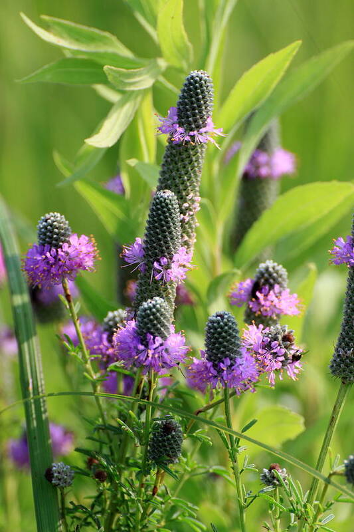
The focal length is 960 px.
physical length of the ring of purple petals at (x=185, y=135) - 19 mm
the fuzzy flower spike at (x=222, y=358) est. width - 20 mm
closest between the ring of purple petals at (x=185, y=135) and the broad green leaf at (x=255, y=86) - the ring of purple petals
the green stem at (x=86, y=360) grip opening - 2 mm
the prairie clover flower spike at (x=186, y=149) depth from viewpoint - 273 mm
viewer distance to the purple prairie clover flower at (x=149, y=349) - 253 mm
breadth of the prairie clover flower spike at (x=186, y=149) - 11 mm
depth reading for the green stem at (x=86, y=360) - 284 mm
